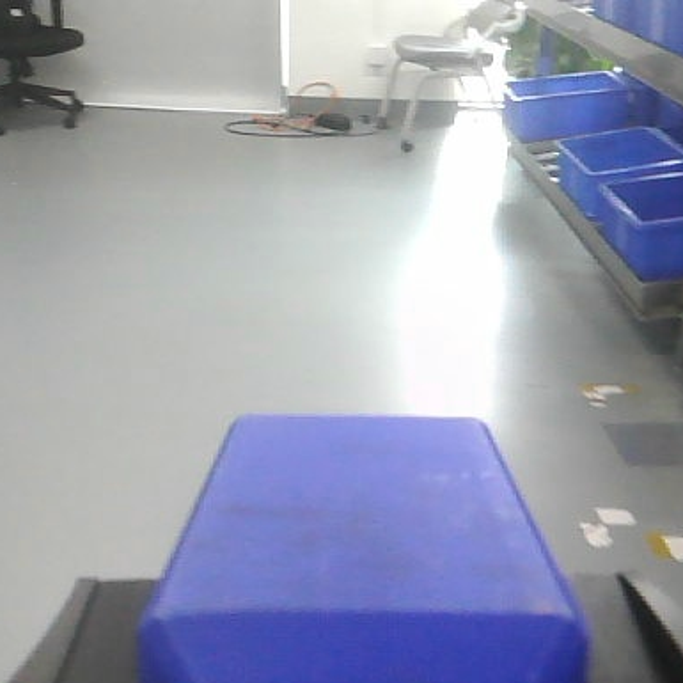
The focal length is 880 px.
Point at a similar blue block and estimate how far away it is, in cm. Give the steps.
Pixel: (364, 630)
Edge pixels: (141, 634), (586, 634)
Apparent span = 586 - 141 = 445 px
Actual span: about 4.0 cm
Depth = focal length * actual span / apparent span = 880 * 4.0 / 445 = 7.9 cm
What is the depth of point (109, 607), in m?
0.097
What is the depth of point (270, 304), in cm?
255.4
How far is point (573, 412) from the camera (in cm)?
210.1
